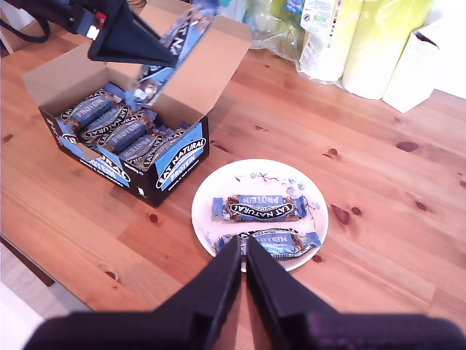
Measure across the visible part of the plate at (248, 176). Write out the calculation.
True size ≈ 19.3 cm
Edges: (191, 212), (321, 196)
Apparent size = sqrt((321 - 191)^2 + (212 - 196)^2) = 131 px
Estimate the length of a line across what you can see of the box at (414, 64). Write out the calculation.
True size ≈ 6.7 cm
Edges: (400, 58), (434, 73)
Apparent size = sqrt((434 - 400)^2 + (73 - 58)^2) = 37 px
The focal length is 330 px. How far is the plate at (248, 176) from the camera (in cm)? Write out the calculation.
Depth = focal length * true size / apparent size = 330 * 19.3 / 131 = 48.6 cm
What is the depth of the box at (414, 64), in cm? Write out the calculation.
Depth = focal length * true size / apparent size = 330 * 6.7 / 37 = 59.8 cm
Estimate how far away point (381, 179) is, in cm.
56.0
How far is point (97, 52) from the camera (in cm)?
28.8
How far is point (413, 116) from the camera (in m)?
0.670
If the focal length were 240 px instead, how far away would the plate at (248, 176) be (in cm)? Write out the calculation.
Depth = focal length * true size / apparent size = 240 * 19.3 / 131 = 35.4 cm
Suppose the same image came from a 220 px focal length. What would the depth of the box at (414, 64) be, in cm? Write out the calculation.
Depth = focal length * true size / apparent size = 220 * 6.7 / 37 = 39.8 cm
